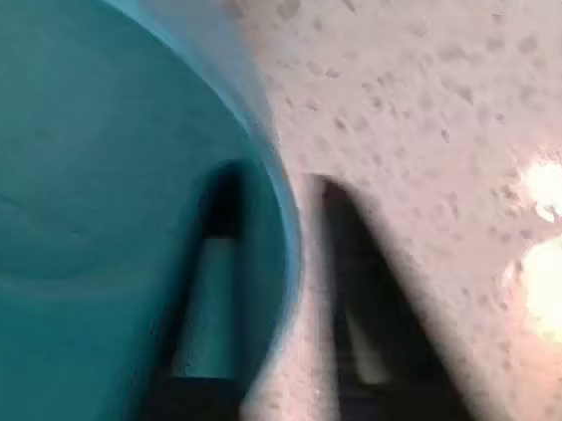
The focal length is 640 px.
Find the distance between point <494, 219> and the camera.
That's 19.1 cm.
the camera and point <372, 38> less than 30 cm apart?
Yes.
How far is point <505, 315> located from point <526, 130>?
I get 6.1 cm.
